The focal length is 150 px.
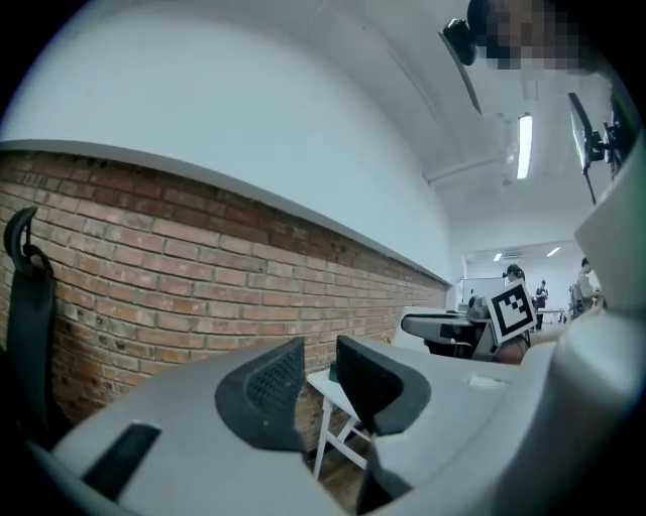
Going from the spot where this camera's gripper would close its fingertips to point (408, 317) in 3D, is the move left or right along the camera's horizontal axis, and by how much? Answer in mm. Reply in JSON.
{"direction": "right", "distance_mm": 120}

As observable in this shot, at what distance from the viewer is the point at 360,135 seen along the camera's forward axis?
0.85 meters

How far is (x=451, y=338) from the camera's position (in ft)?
0.52

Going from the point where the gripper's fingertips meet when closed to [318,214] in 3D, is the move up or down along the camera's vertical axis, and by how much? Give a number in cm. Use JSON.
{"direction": "up", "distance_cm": 23.8}

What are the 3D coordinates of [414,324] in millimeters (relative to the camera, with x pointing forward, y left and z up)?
(193, -132, -91)

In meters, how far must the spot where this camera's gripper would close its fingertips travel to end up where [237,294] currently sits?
0.51

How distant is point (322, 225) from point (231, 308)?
0.51m

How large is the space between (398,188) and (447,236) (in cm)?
218.1

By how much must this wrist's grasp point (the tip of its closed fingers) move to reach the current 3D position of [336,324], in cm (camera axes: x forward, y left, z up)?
(66.5, -6.5, -28.3)

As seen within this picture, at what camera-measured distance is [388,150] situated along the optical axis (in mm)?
1098

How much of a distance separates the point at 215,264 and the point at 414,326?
1.906 ft

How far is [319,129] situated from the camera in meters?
0.62

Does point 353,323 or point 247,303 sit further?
point 353,323

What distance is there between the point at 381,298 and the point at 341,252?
49.7 cm

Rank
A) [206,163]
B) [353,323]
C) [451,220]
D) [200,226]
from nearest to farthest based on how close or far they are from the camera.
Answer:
1. [206,163]
2. [200,226]
3. [353,323]
4. [451,220]

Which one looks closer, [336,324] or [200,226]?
[200,226]

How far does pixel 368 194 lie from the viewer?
0.81 m

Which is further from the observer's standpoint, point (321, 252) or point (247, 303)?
point (321, 252)

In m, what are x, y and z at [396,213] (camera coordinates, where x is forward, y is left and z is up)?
(1.013, -0.526, 0.342)

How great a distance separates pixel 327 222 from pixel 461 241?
388.9 cm

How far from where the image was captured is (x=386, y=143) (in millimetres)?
1099

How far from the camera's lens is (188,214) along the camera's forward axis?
41.8 centimetres

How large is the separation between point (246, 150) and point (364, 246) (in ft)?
2.66

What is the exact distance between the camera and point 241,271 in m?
0.52

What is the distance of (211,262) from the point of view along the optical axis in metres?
0.46

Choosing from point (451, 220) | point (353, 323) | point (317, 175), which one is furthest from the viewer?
point (451, 220)

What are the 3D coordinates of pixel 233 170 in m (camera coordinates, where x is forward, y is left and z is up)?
(0.392, 0.272, 0.276)
